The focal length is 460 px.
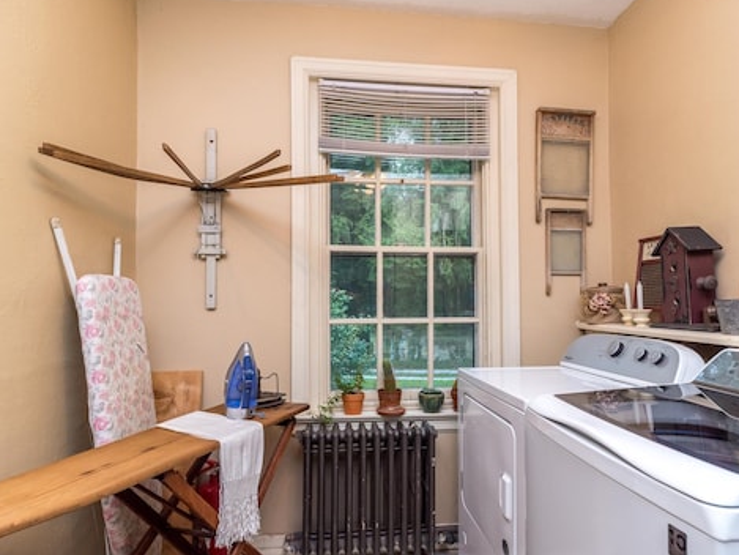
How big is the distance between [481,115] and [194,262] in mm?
1707

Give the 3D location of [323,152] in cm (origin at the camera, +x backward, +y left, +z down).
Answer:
(-246, 24, -65)

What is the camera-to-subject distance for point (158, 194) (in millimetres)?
2393

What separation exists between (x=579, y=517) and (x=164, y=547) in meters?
1.89

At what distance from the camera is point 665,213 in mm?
2137

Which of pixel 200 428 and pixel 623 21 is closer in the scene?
pixel 200 428

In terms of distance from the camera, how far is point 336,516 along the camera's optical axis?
2.19 metres

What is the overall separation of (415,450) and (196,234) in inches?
60.4

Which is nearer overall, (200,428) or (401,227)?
(200,428)

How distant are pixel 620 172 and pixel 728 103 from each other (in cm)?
72

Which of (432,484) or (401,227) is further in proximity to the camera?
(401,227)

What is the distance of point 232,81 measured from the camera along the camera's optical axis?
2442 millimetres

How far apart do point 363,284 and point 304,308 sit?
0.36 m

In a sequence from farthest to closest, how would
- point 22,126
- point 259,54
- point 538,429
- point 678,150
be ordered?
point 259,54 > point 678,150 > point 22,126 > point 538,429

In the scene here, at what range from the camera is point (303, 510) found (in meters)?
2.20

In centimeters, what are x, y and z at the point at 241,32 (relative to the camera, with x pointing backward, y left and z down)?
(-246, 65, -126)

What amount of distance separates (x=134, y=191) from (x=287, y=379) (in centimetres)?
120

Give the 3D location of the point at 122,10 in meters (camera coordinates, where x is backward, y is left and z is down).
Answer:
(-2.27, 1.16, -1.25)

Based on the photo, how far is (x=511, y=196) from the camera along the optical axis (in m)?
2.51

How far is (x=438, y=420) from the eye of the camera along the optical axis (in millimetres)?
2402

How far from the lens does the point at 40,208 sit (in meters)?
1.68

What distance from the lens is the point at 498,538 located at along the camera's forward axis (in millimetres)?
1657

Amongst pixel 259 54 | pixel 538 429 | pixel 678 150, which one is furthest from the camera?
pixel 259 54
